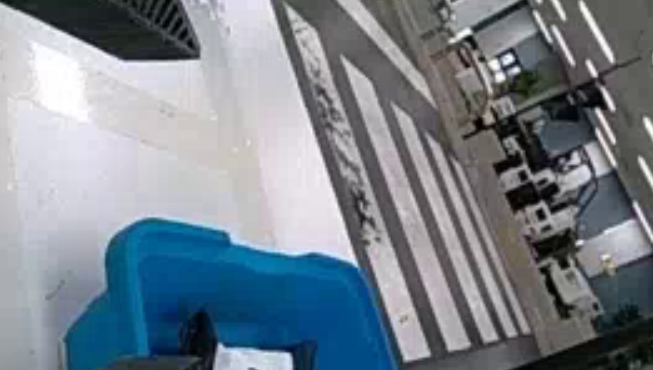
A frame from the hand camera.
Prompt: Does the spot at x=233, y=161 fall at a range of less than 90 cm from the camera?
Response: Yes.

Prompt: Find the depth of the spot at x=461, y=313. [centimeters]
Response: Around 379.4 cm.

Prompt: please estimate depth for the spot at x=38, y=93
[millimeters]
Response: Roughly 348 mm from the viewpoint.

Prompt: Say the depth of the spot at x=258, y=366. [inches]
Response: Approximately 12.3 in.

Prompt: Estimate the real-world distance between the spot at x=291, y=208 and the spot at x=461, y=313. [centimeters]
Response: They're about 351.2 cm apart.

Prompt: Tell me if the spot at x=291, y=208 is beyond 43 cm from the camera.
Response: Yes.

